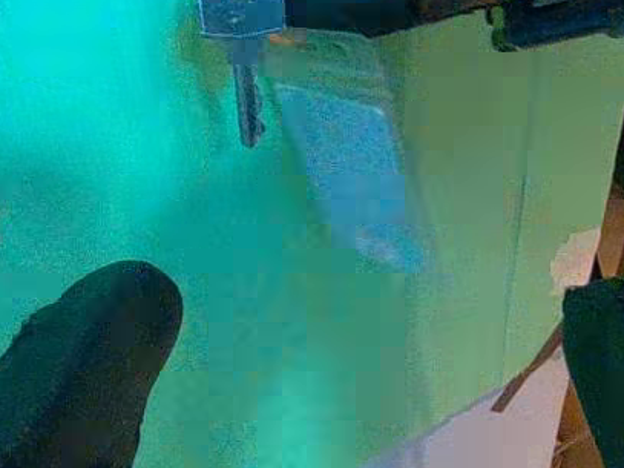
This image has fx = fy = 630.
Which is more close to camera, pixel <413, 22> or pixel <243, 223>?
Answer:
Pretty sure it's pixel <413, 22>.
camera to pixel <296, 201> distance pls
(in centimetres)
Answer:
It's roughly 23 cm from the lens.
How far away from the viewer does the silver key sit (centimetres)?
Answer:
16 cm from the camera.
